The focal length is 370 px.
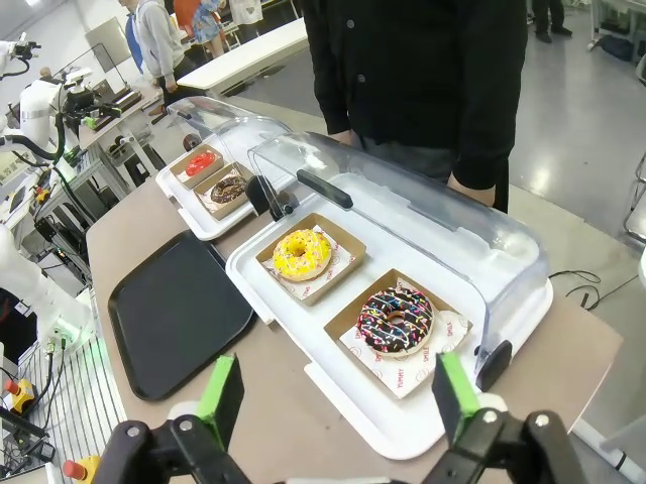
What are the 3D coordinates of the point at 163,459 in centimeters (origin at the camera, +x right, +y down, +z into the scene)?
(-4.4, 5.9, 8.7)

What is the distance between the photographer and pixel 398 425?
0.367m

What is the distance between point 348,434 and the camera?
39.5 cm

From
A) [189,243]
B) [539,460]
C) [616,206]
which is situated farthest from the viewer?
[616,206]

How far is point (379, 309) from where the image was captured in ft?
1.461

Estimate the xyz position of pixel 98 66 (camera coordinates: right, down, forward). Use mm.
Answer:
(-2930, -2511, 3861)

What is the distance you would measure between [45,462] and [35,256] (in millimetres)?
2101

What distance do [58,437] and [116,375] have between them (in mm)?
333

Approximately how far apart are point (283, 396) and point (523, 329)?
1.029 ft

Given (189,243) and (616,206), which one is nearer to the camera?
(189,243)

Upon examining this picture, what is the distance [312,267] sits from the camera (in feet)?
1.759

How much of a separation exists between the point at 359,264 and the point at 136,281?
0.524 meters

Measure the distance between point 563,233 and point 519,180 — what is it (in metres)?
0.373

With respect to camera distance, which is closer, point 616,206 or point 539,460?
point 539,460

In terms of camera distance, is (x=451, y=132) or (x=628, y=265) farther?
(x=628, y=265)

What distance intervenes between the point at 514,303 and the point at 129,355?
0.632 m

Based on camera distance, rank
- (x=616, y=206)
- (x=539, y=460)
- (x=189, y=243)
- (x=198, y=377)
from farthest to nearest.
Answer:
(x=616, y=206) > (x=189, y=243) > (x=198, y=377) > (x=539, y=460)

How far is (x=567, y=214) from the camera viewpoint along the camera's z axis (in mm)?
1220

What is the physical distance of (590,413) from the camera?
0.768 meters

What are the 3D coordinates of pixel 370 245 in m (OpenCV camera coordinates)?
(0.082, -0.012, 0.558)

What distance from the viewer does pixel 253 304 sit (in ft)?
1.816

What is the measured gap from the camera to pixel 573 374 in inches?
12.54

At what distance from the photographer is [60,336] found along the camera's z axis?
0.829 metres
